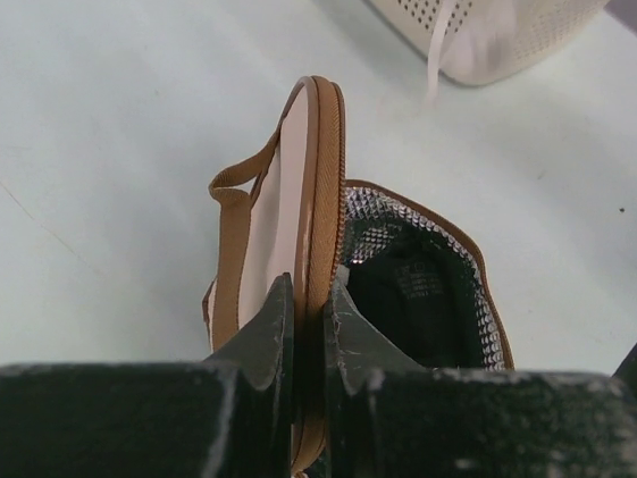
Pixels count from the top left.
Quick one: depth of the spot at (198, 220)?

38.1 centimeters or so.

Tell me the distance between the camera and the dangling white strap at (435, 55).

The dangling white strap at (435, 55) sits about 45.8 centimeters away.

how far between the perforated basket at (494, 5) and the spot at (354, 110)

Around 15.2 centimeters.

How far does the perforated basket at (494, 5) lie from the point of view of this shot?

The camera is 37.8 centimeters from the perforated basket at (494, 5).

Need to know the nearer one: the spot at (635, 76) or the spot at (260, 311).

Closer: the spot at (260, 311)

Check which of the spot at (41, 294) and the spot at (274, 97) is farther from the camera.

I'd go with the spot at (274, 97).

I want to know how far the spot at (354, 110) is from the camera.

It's 44.5 centimeters away.

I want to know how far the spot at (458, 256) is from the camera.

Roughly 26.3 centimeters from the viewpoint.

